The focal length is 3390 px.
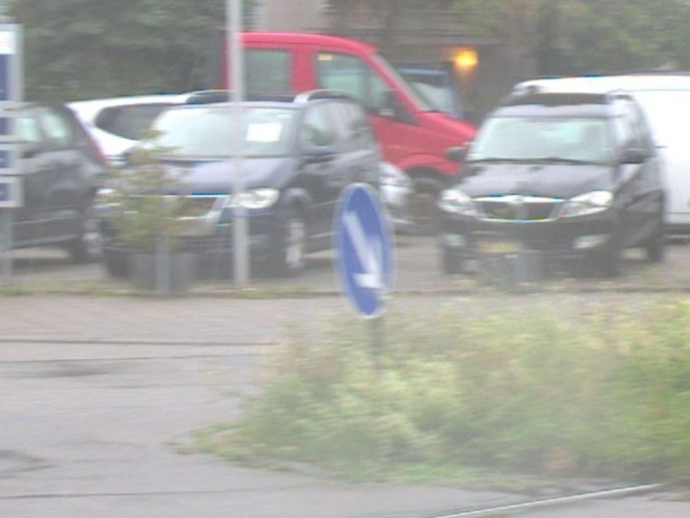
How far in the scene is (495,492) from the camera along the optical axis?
1329cm

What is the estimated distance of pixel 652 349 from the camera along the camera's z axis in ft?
50.1

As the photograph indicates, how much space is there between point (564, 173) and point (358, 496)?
16903mm

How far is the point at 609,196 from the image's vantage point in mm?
29547

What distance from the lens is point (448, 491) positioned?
13.3m

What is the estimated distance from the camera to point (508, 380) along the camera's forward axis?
14607mm

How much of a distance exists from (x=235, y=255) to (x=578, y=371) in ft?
47.9

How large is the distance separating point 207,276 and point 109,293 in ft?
2.90

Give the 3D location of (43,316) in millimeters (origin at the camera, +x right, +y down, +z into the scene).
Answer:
(-2256, 422, 25350)

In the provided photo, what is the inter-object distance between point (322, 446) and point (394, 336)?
76 cm

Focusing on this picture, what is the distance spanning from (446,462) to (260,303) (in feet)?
41.4

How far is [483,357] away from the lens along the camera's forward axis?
48.1 feet

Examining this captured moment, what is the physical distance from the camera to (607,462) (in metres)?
13.8

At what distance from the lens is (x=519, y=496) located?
13117 mm

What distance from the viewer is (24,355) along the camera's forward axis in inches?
823

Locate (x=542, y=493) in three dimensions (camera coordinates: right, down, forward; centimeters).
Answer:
(77, 91, 1337)

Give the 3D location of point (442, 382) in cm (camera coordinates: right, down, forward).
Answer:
(41, 52, 1425)

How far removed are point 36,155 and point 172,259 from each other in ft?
5.10
